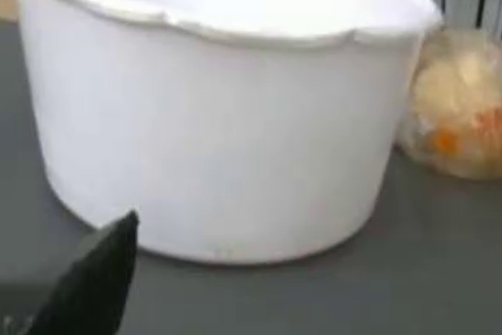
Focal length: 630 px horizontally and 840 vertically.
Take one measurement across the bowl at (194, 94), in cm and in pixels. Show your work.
Physical span ≈ 18.2 cm
Edges: (26, 73), (402, 120)
Apparent span = √((402 - 26)² + (120 - 73)²) = 379 px
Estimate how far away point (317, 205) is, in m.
0.30
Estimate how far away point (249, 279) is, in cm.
29.7
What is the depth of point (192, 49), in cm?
24.5
